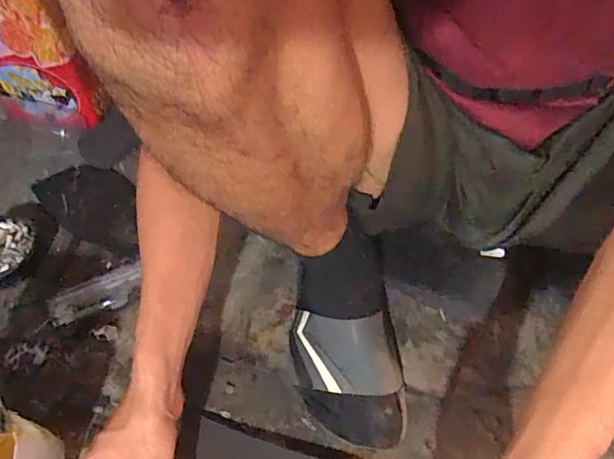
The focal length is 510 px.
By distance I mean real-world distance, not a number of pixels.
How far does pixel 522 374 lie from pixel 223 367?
0.31 m

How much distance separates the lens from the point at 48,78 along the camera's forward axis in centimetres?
72.7

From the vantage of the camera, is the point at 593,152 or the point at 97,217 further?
the point at 97,217

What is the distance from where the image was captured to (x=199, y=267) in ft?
1.47

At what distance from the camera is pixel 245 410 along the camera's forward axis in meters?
0.52

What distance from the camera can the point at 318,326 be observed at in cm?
50.8

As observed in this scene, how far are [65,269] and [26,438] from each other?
0.908 feet

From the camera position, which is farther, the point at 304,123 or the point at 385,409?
the point at 385,409

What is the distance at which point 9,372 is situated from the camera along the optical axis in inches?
20.61

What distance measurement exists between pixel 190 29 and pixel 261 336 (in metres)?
0.44

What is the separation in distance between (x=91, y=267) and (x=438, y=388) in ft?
1.45

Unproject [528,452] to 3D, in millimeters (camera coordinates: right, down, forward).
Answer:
(146, 150, 347)

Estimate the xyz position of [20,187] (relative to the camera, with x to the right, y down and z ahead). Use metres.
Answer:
(-0.454, -0.065, 0.773)

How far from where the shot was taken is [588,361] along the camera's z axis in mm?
338

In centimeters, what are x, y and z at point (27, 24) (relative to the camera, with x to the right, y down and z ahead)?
(-37.3, -27.0, 67.1)

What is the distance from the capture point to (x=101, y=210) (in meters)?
0.70

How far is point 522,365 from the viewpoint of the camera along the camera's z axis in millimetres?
540

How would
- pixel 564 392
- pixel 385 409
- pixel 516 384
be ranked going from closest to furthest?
pixel 564 392 → pixel 385 409 → pixel 516 384

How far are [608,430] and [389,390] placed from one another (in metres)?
0.19

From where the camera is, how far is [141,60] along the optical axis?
0.17 metres

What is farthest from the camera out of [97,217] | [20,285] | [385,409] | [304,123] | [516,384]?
[97,217]

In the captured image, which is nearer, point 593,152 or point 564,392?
point 564,392

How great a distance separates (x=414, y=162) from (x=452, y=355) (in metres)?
0.23
